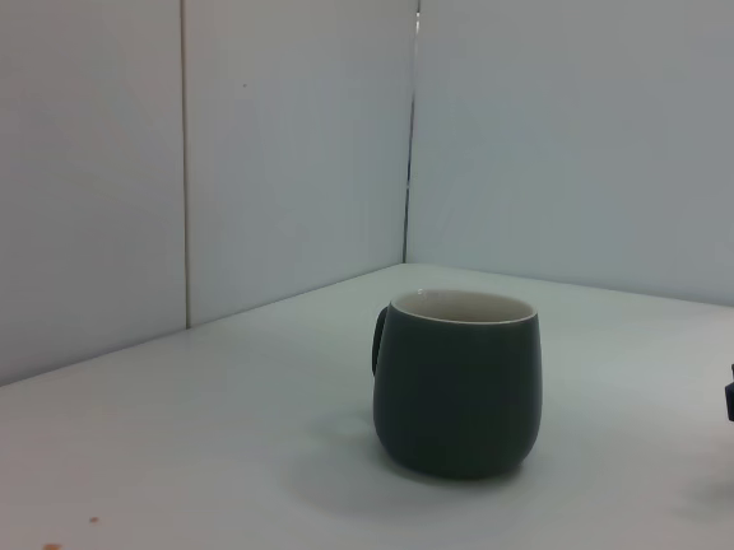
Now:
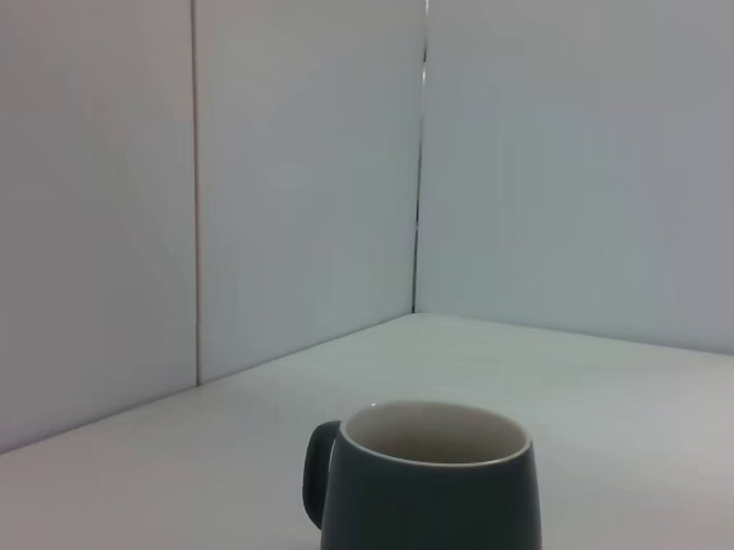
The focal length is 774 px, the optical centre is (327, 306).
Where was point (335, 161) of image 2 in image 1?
[326, 106]
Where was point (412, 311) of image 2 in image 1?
[402, 261]
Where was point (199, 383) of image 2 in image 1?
[189, 326]
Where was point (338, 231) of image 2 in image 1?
[329, 178]
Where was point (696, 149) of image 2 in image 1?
[688, 97]
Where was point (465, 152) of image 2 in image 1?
[458, 100]
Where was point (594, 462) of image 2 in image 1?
[573, 401]
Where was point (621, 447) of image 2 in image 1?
[600, 387]
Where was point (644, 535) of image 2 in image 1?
[617, 466]
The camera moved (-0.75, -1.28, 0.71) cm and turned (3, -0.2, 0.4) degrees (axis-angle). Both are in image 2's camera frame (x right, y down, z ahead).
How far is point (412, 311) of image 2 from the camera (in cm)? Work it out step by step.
Match in image 1: (402, 261)
Lens distortion: small
Corrected for the turn = (402, 261) rotated by (-3, 0.2, -0.4) degrees = (404, 301)
Disparity in y = 301 − 311 = -10 px
Pixels from centre = 301 − 306 = -5 px
Depth = (focal length × move down − pixels from centre × move ahead) ÷ disparity = (774 × (-1.28) − (-5) × 0.71) ÷ (-10) = (-990.72 − (-3.55)) ÷ (-10) = -987.17 ÷ (-10) = 98.7 cm
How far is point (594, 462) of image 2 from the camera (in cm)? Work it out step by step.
Match in image 1: (573, 401)
Lens distortion: small
Corrected for the turn = (573, 401) rotated by (-3, 0.2, -0.4) degrees = (579, 441)
Disparity in y = 441 − 462 = -21 px
Pixels from centre = 441 − 306 = 135 px
Depth = (focal length × move down − pixels from centre × move ahead) ÷ disparity = (774 × (-1.28) − 135 × 0.71) ÷ (-21) = (-990.72 − 95.85) ÷ (-21) = -1086.57 ÷ (-21) = 51.7 cm
